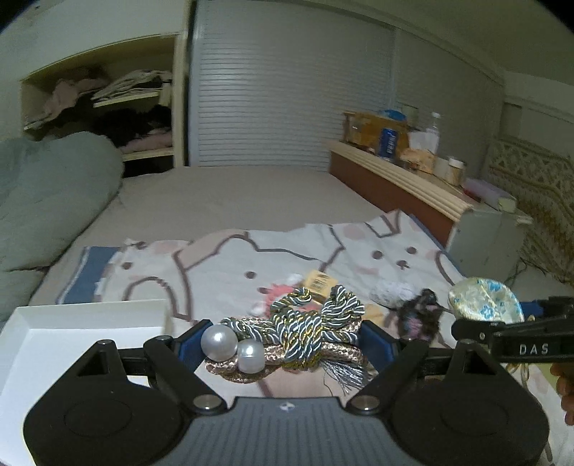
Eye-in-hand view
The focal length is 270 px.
Q: How far into the scene is point column 175, row 307, counting from the camera?
A: Approximately 38.7 centimeters
Q: Is the distance from the camera to point column 431, row 445 smaller than the distance from the camera to point column 226, row 211? Reply YES or NO.
A: YES
Q: Is distance camera to point column 435, row 138 smaller than 60 centimeters? Reply YES or NO.
A: NO
Q: What is the depth value of point column 469, row 166?
A: Approximately 129.3 centimeters
Q: Could you check if point column 280, row 184 is closer to the camera than 200 centimeters? Reply YES or NO.
A: YES
Q: From this vantage point, how far off is point column 389, row 132?
A: Approximately 79.0 centimeters
Q: How far is point column 469, row 166 located from point column 389, row 132?
A: Approximately 92.4 centimeters
Q: How far is point column 280, row 184 to point column 226, row 211?
A: Approximately 29.1 centimeters
